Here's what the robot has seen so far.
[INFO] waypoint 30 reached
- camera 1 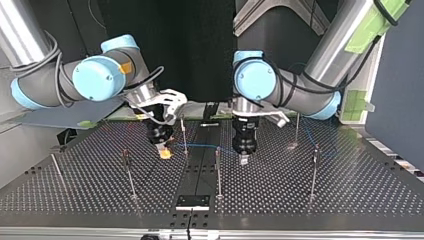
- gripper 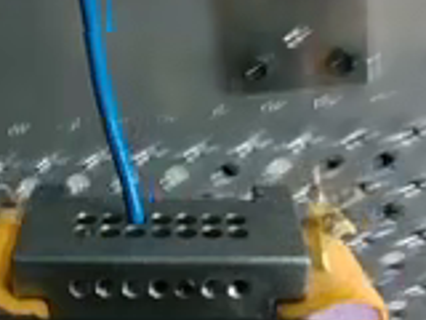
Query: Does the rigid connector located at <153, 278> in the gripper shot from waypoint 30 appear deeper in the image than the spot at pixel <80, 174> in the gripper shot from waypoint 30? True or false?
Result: False
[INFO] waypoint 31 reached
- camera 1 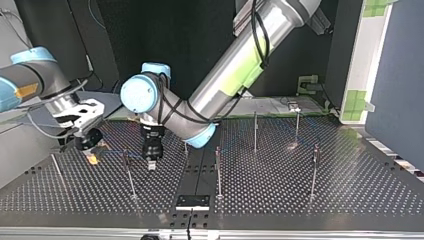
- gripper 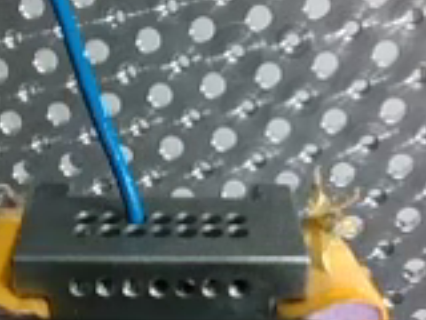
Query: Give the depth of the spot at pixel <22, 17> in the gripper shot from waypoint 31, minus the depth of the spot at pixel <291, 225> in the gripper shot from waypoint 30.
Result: 0.170m
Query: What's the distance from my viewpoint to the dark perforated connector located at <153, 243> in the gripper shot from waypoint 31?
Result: Roughly 0.118m
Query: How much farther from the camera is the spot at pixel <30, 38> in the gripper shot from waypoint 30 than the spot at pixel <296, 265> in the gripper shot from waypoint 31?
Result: 0.190m
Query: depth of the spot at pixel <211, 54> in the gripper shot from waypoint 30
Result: Roughly 0.302m
